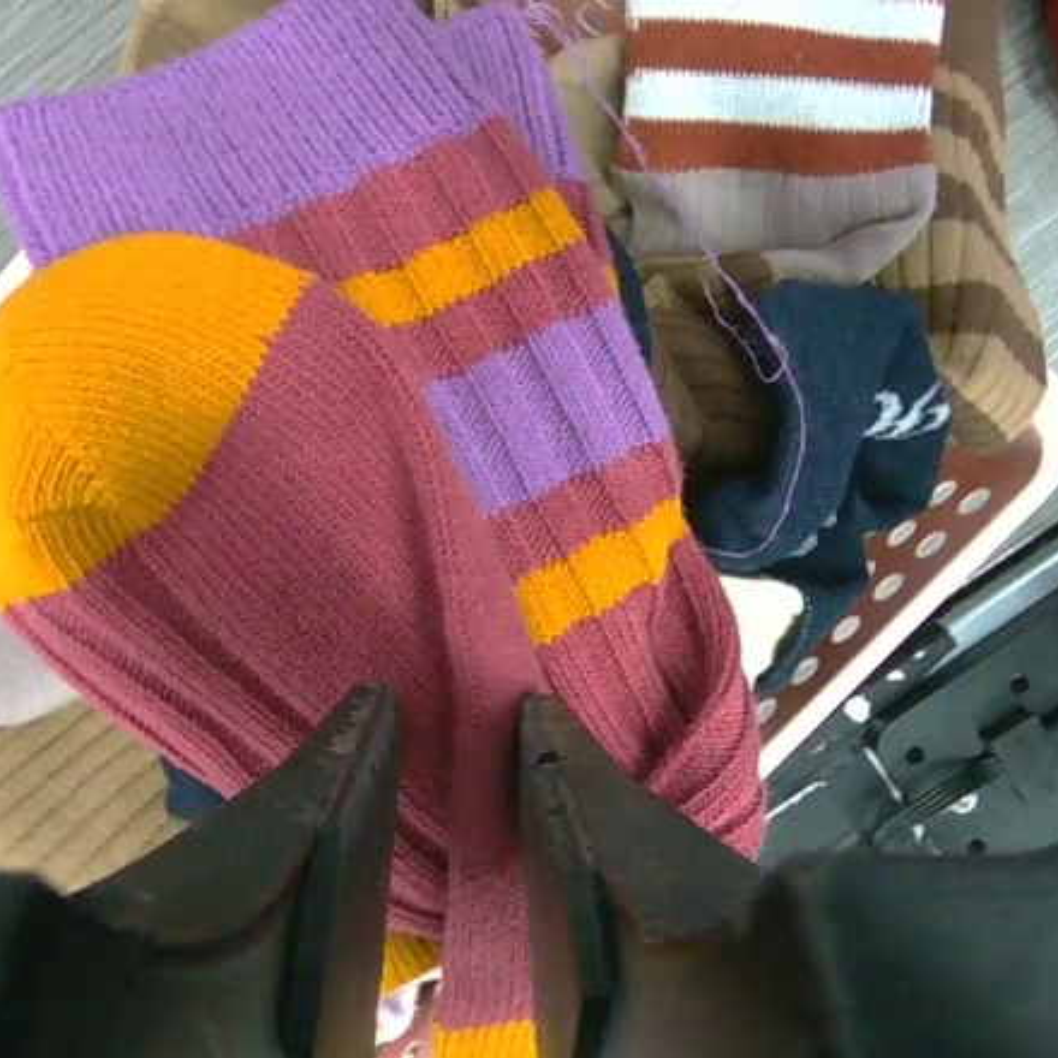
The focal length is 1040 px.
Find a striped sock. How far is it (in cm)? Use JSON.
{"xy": [780, 90], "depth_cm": 21.9}
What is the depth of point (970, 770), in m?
0.338
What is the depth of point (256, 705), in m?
0.148
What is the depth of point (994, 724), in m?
0.337
